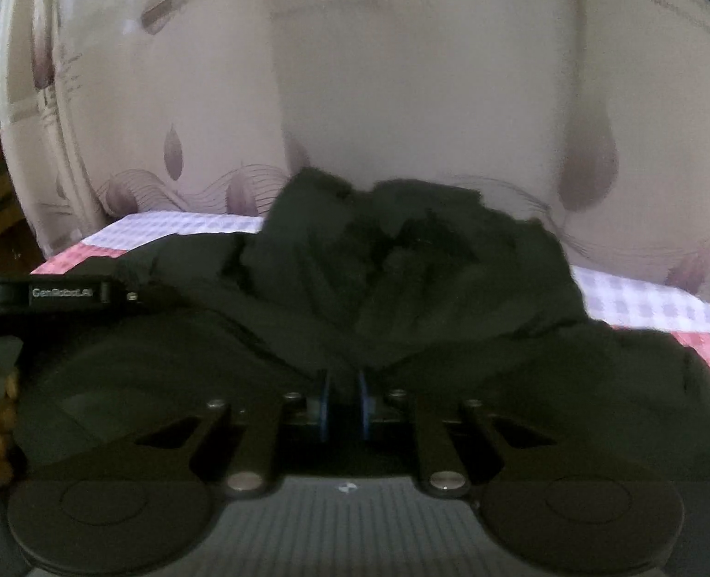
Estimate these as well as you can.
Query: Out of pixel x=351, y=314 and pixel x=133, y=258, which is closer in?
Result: pixel x=351, y=314
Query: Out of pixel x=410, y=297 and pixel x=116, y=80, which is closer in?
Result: pixel x=410, y=297
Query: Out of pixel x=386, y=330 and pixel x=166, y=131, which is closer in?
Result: pixel x=386, y=330
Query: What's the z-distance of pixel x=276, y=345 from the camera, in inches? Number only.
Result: 6.0
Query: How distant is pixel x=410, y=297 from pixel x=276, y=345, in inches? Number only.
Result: 3.0
